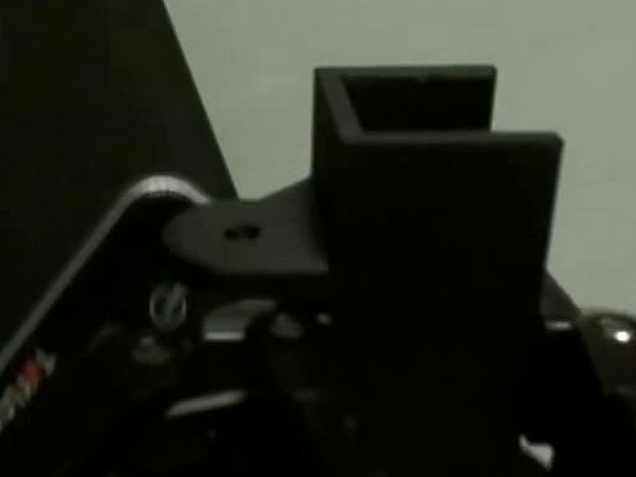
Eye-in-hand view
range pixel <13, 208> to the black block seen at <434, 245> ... 15.6 cm
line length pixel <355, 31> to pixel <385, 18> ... 1.1 cm
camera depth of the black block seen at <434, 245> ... 13.9 cm
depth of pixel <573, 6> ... 30.8 cm
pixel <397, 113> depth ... 16.1 cm
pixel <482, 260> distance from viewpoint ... 14.1 cm
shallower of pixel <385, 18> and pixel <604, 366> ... pixel <604, 366>
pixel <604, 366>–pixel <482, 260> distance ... 2.2 cm
